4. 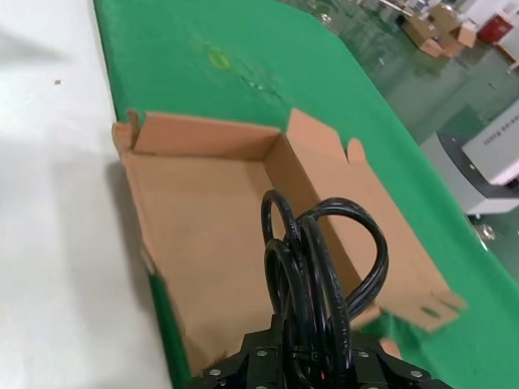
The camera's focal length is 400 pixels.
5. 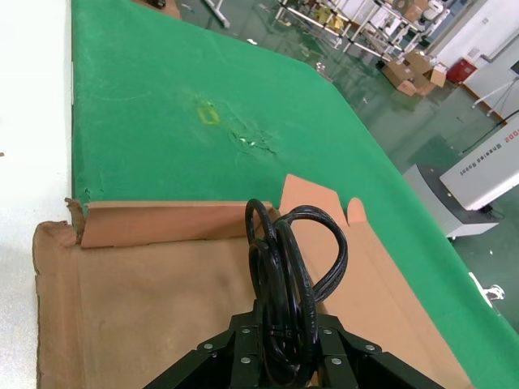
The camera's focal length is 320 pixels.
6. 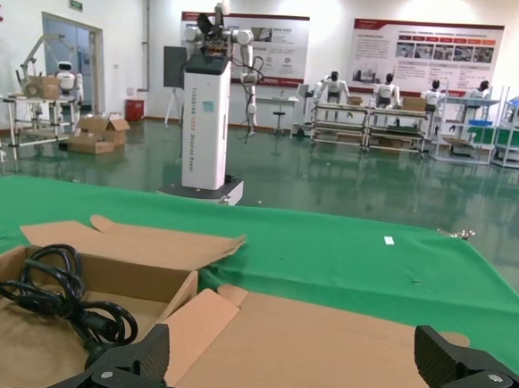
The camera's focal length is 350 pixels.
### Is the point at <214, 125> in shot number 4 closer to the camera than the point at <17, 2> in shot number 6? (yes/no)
yes

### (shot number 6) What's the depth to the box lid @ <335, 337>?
399 millimetres

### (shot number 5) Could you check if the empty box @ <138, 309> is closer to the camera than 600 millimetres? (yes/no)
yes

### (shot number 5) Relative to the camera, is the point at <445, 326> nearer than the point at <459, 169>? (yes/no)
yes

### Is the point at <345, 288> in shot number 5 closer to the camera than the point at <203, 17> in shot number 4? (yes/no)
yes

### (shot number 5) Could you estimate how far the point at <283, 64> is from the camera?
741 millimetres

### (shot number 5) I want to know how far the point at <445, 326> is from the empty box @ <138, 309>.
398 millimetres

